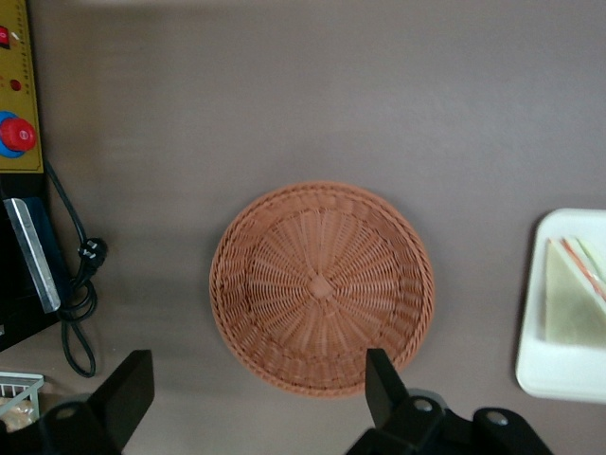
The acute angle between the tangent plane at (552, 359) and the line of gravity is 89°.
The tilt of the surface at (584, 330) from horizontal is 1°.
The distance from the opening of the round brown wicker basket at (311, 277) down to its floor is 40 mm.
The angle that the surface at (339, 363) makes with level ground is 44°.
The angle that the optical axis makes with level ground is 80°.
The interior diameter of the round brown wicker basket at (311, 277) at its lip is 272 mm.
